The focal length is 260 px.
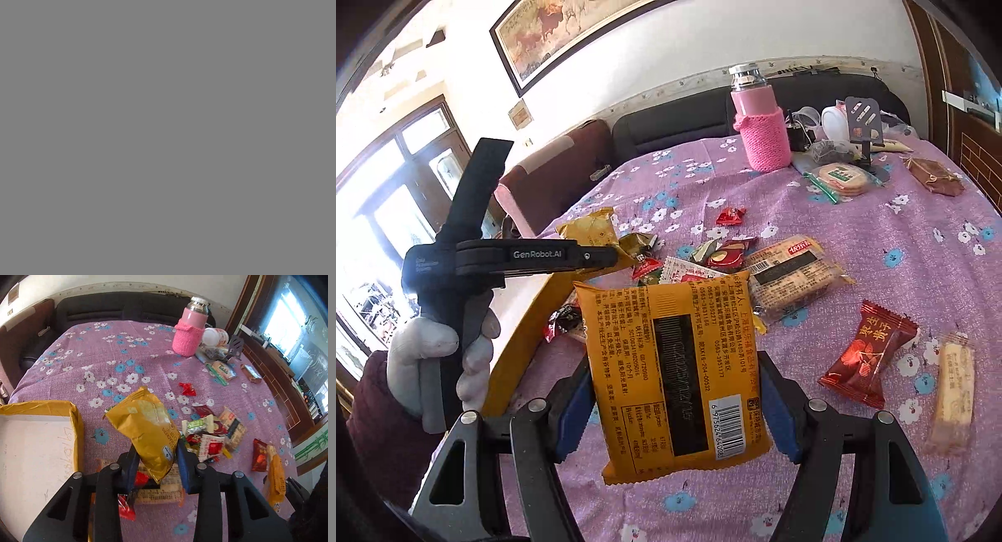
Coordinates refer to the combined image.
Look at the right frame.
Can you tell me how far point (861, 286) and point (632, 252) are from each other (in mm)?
260

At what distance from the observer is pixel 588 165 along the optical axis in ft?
5.05

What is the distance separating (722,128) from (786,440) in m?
1.51

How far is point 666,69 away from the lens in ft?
4.09

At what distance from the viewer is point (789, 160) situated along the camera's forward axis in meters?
0.36

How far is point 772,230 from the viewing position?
265 millimetres

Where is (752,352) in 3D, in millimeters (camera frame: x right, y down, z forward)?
(32, 27, 101)

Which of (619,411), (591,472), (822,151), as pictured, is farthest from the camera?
(822,151)

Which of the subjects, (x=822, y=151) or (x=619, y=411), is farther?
(x=822, y=151)

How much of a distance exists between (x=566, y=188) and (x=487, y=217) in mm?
2176

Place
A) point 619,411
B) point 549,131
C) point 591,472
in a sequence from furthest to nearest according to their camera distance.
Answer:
point 549,131
point 591,472
point 619,411

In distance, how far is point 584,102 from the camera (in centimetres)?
156.9

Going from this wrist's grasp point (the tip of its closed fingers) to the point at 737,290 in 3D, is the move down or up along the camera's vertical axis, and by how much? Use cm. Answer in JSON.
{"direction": "up", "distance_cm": 3.5}

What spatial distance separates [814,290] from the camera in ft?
0.60

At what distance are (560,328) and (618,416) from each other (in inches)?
6.83

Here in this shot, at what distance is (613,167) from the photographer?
1.63 meters

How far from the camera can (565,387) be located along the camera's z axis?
0.08 m

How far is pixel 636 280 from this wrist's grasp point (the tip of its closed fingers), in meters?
0.17

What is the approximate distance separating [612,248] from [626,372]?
15.1 cm

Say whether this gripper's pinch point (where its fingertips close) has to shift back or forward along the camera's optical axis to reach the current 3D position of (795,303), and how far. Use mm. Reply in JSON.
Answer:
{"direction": "forward", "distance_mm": 59}

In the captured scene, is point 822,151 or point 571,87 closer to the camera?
point 822,151

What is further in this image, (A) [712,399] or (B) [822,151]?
(B) [822,151]

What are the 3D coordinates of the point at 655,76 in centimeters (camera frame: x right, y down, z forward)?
(-13.4, -142.6, 130.3)

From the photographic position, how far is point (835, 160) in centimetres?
31.3

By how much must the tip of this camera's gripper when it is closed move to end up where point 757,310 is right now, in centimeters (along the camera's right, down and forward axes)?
(6.3, -1.8, 6.8)

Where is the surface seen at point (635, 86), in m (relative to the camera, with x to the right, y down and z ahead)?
(-0.291, -1.423, 1.395)

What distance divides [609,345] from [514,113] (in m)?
2.90
